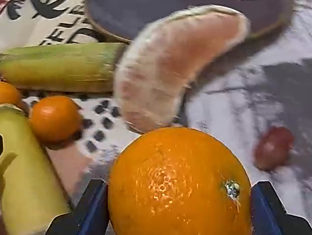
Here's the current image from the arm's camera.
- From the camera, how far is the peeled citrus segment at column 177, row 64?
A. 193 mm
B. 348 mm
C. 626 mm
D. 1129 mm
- A
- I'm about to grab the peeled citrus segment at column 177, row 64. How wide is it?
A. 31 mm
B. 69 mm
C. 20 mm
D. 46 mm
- D
